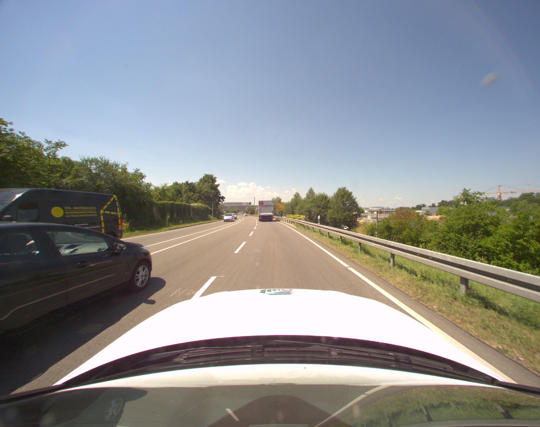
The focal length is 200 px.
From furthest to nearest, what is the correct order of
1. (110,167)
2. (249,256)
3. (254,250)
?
(110,167) > (254,250) > (249,256)

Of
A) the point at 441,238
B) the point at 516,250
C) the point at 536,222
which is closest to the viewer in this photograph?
the point at 536,222

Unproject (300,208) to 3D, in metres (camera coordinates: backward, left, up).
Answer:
(-57.91, -7.76, 1.06)

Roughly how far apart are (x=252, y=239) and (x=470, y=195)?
1691 cm

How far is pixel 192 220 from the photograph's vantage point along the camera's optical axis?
107 feet

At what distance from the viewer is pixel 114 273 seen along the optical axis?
11.4ft

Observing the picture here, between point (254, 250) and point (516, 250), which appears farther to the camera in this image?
point (516, 250)

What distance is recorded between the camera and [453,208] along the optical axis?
663 inches

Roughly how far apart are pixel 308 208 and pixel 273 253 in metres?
40.6

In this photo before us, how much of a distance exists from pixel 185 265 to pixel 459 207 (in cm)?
1932

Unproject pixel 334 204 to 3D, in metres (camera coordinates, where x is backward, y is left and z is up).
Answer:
(-40.38, -12.09, 1.49)

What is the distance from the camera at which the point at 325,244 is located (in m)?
9.47

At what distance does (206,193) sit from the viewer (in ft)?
170

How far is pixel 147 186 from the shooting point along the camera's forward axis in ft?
74.7

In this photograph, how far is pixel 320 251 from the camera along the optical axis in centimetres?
777

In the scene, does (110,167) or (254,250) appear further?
(110,167)

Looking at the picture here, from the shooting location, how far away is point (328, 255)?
273 inches

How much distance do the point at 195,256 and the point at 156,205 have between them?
20.1 m

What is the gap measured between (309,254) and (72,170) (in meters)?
19.6

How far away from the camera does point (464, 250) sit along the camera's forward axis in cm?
1444

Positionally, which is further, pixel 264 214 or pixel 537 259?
pixel 264 214

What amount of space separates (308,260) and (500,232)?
13578 millimetres

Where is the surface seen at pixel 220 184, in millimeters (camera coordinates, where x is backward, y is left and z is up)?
(-55739, 14819, 7560)
